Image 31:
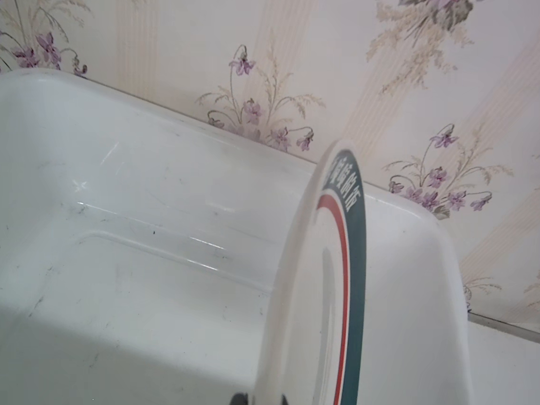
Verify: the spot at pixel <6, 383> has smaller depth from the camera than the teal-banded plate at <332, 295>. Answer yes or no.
no

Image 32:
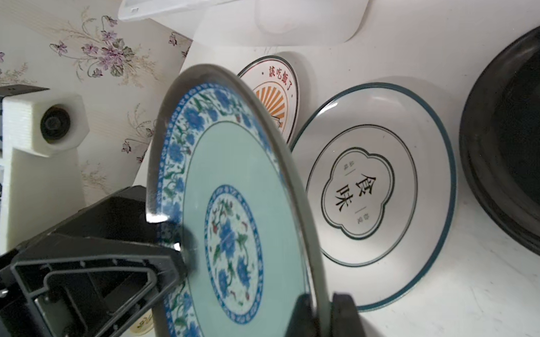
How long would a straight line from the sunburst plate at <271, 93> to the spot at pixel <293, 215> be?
around 0.349 m

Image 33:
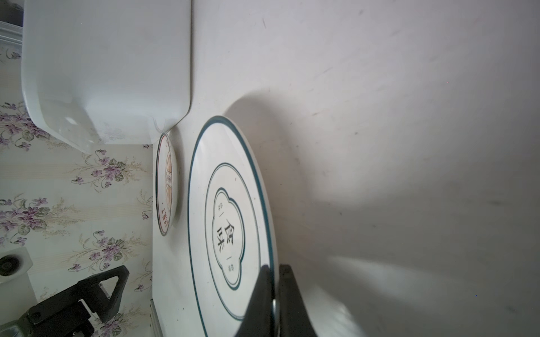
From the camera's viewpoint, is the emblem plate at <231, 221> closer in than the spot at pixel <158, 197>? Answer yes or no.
yes

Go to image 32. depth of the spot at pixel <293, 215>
around 0.093 m

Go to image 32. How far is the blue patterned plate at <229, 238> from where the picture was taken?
around 0.159 m

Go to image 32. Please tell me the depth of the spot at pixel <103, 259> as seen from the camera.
around 0.187 m

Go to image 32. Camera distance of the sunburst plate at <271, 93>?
around 0.426 m

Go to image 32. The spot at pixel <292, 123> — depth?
around 0.373 m

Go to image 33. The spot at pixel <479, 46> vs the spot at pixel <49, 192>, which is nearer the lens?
the spot at pixel <479, 46>

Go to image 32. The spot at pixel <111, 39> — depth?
around 0.674 m

